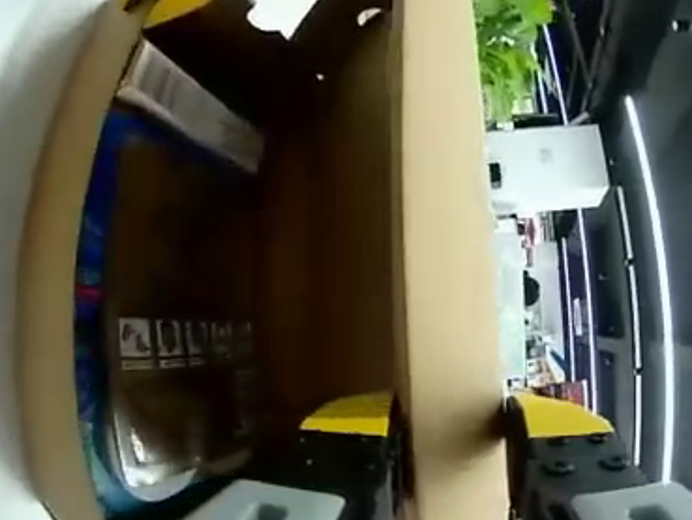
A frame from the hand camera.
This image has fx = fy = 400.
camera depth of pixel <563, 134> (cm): 473.9
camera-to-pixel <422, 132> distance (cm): 11.8
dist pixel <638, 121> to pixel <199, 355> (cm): 472.7
